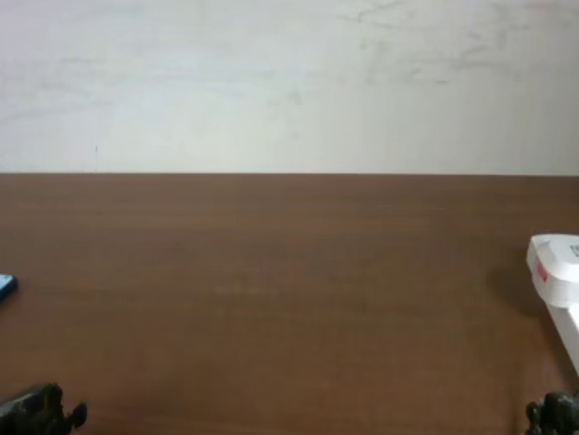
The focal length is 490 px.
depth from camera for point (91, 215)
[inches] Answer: Close to 22.2 in.
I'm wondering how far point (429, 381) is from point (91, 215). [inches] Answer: Best guess: 16.3 in.
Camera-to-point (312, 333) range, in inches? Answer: Somewhere near 14.4 in.
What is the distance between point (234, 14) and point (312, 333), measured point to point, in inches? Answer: My estimate is 14.9 in.
